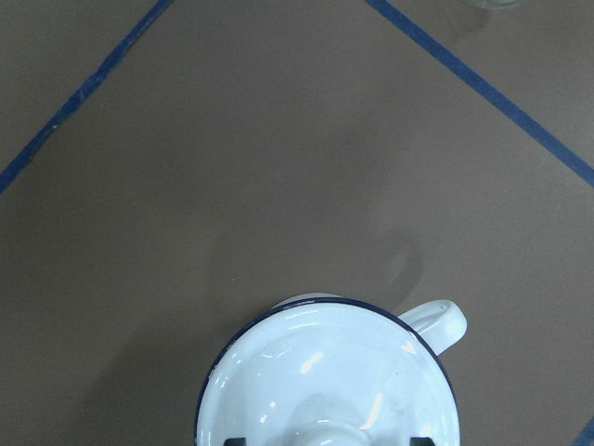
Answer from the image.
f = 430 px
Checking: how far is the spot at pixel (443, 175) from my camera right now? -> 0.285 m, roughly.
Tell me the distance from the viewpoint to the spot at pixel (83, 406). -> Approximately 0.278 m.
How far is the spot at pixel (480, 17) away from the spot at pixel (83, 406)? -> Estimated: 0.369 m.
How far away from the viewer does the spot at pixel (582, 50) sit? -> Around 0.289 m.
